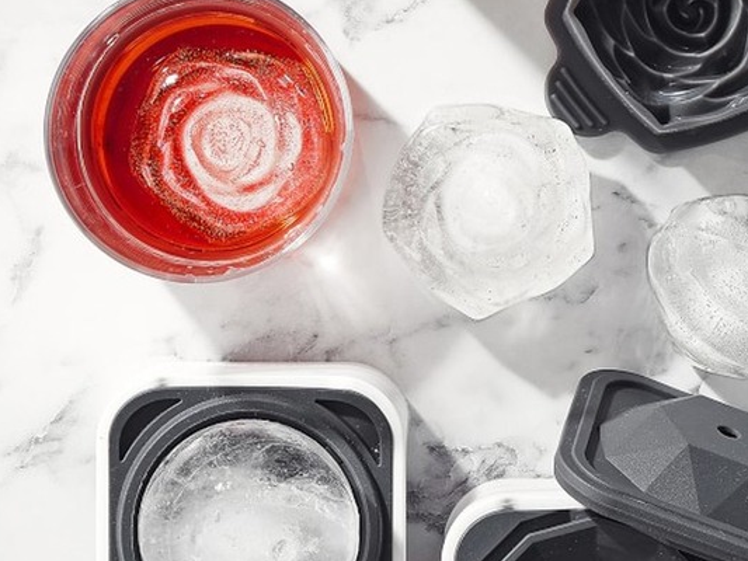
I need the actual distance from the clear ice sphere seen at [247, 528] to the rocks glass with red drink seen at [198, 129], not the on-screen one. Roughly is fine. The clear ice sphere seen at [247, 528] and the rocks glass with red drink seen at [198, 129] sit about 0.11 m from each other.
